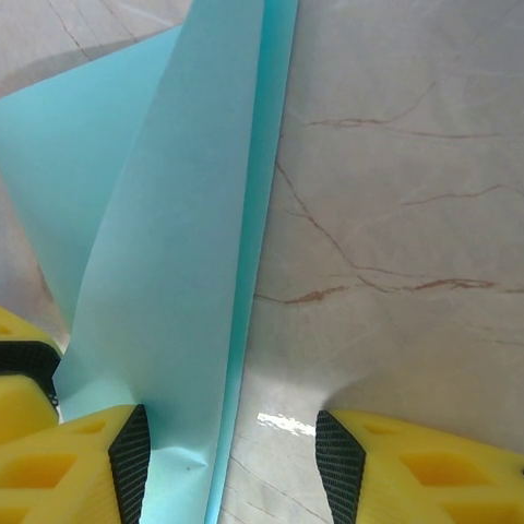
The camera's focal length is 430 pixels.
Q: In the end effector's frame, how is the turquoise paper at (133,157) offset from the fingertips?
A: left 2.0 centimeters, then up 5.4 centimeters, then forward 1.6 centimeters
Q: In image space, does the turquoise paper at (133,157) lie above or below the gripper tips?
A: above
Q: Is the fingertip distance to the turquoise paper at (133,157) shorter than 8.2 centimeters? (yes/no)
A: yes
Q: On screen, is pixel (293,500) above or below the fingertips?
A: below
